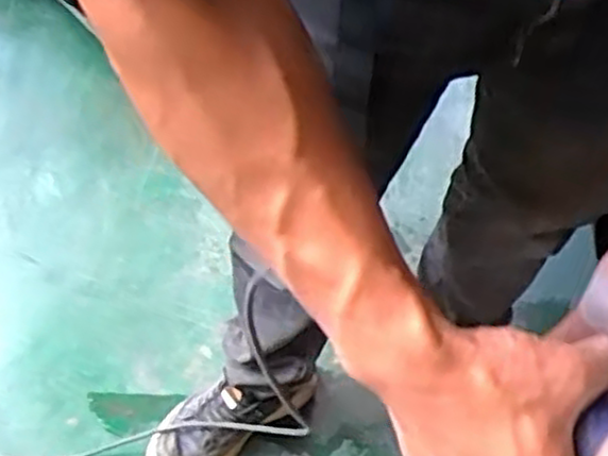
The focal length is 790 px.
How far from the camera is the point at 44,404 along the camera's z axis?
110.0cm

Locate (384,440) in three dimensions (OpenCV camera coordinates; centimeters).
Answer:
(11.2, 30.1, 111.0)

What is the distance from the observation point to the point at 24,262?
4.000 feet

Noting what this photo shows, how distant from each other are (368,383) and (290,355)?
60.4 cm

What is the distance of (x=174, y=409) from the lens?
3.501ft

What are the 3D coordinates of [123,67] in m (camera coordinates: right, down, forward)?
(-0.076, -0.067, 0.330)

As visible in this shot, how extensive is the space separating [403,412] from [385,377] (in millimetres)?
22

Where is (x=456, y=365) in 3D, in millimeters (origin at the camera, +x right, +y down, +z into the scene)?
(67, 61, 355)

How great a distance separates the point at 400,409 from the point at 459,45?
0.30 m

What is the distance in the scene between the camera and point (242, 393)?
102.4cm

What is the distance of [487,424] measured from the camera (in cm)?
36.1

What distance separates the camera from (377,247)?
1.149 ft

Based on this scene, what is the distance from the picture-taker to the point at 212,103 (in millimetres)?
327

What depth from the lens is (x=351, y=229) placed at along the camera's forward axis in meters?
0.35

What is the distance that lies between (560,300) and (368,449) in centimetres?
37.0

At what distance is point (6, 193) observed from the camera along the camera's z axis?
1.30m

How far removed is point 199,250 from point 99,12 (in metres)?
0.96
